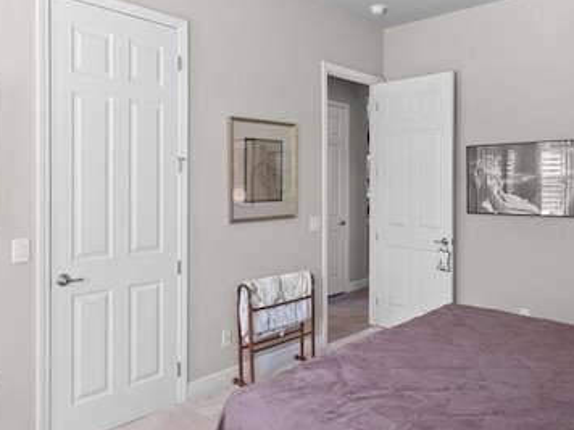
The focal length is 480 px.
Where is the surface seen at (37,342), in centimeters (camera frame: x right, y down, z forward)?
(-127, 64, 263)

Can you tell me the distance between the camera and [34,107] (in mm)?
2537

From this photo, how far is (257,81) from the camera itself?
361cm

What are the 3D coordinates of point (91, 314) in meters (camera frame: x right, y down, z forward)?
(-1.08, 0.55, 2.83)

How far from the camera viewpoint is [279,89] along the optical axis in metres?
3.77

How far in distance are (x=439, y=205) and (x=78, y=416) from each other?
3.11m

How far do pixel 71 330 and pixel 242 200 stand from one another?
1379 mm

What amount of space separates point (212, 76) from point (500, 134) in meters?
2.44

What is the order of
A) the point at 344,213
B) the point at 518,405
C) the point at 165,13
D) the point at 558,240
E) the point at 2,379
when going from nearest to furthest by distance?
the point at 518,405, the point at 2,379, the point at 165,13, the point at 558,240, the point at 344,213

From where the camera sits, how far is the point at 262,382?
6.19 feet

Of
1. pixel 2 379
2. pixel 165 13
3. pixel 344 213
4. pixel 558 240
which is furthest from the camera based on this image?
pixel 344 213

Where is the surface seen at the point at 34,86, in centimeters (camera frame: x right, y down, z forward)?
(-128, -67, 253)

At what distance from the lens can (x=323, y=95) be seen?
13.5ft

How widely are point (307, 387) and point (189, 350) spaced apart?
1.68 m

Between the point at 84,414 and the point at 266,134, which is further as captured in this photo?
the point at 266,134

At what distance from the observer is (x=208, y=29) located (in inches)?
129

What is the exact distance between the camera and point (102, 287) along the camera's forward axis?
113 inches

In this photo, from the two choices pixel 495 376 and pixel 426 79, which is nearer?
pixel 495 376

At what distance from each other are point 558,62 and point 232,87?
2.56 metres

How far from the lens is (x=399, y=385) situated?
179cm

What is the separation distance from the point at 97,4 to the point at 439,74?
9.27 ft

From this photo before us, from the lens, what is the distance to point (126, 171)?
2.92 meters

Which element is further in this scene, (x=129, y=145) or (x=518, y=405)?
(x=129, y=145)
